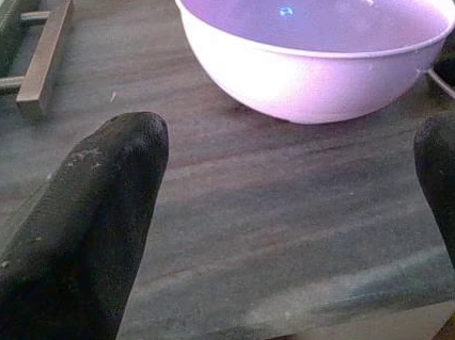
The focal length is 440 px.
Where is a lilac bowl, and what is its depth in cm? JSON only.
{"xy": [315, 28], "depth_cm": 27.4}
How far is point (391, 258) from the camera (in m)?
0.163
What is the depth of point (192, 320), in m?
0.142
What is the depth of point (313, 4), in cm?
27.6
